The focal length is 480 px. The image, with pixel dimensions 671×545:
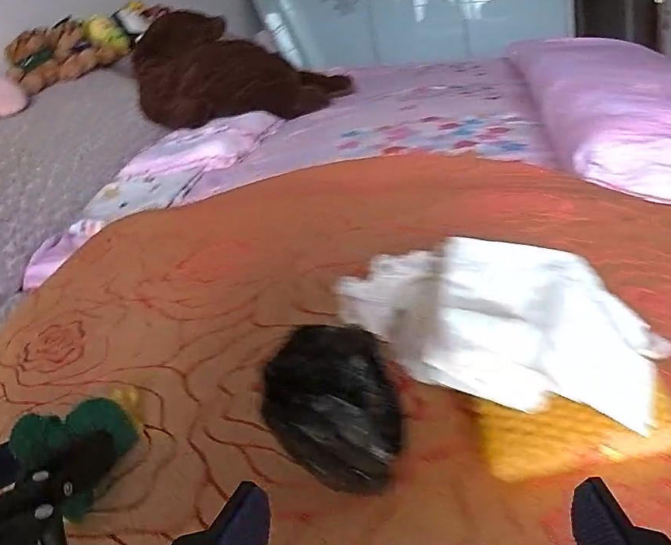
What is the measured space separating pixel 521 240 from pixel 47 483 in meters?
0.292

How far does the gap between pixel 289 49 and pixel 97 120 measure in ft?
8.608

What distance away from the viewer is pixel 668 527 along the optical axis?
117 mm

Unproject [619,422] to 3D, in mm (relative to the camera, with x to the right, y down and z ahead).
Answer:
(98, 50, 138)

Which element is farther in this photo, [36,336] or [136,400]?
[36,336]

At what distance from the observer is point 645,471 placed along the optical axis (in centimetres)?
13.9

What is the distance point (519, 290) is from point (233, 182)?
91.5 centimetres

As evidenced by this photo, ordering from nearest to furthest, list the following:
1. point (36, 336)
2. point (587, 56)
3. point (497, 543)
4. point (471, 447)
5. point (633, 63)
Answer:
point (497, 543) < point (471, 447) < point (36, 336) < point (633, 63) < point (587, 56)

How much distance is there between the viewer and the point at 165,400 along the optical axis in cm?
23.0

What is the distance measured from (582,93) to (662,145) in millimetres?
247

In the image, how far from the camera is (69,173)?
1096 mm

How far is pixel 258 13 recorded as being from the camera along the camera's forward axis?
314.5 centimetres

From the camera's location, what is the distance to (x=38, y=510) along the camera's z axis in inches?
4.76

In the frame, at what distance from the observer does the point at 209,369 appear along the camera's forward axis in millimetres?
243

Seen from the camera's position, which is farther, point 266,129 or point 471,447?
point 266,129

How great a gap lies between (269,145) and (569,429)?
3.869 ft

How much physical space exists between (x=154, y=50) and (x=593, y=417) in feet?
5.615

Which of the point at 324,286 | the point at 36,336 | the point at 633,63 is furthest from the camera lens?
the point at 633,63

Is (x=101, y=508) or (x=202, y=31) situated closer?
(x=101, y=508)

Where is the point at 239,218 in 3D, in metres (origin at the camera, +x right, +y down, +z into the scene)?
(-0.085, -0.049, 0.415)

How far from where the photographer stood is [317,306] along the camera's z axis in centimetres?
27.1

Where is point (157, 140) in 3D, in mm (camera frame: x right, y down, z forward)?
(-566, -429, 1400)

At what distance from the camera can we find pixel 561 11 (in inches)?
113.40
